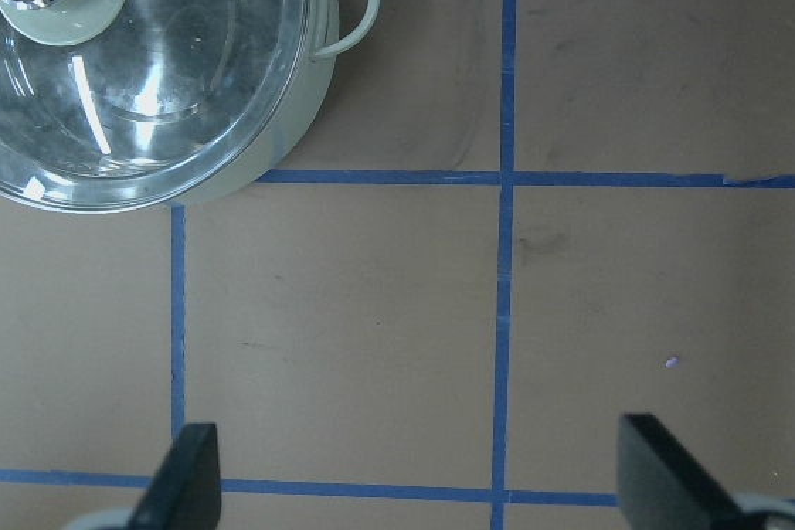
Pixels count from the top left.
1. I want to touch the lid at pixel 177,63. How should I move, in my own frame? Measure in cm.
Left by 13.6cm, up by 11.6cm, forward by 28.4cm.
